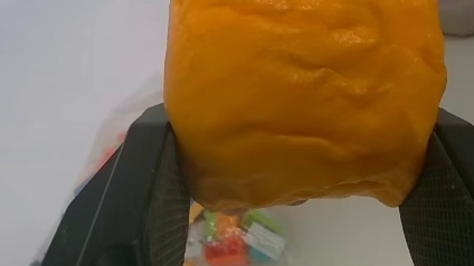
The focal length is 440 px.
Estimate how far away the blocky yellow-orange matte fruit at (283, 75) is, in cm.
8.0
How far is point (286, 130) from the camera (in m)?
0.07
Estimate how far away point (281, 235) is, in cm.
38.8
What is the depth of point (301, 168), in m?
0.08
